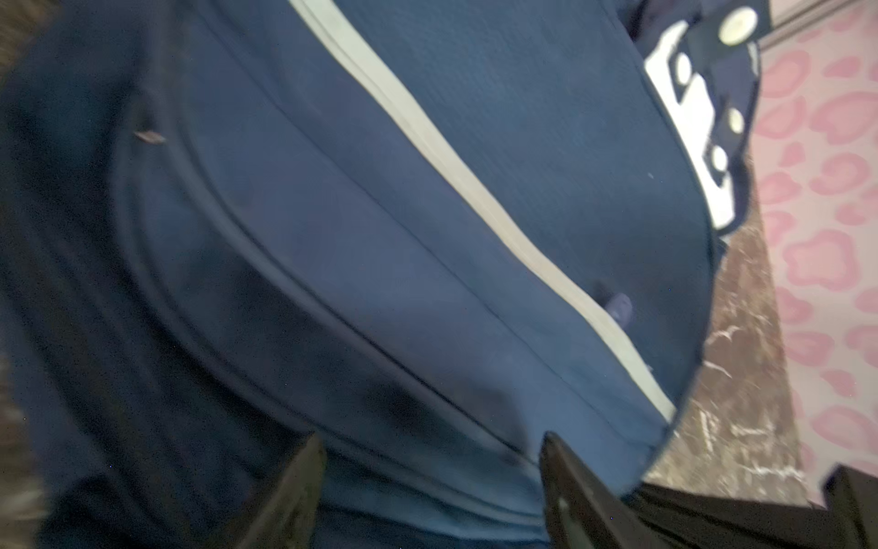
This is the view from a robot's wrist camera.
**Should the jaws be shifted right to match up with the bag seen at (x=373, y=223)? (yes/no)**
no

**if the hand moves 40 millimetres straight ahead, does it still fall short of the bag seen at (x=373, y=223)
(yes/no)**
no

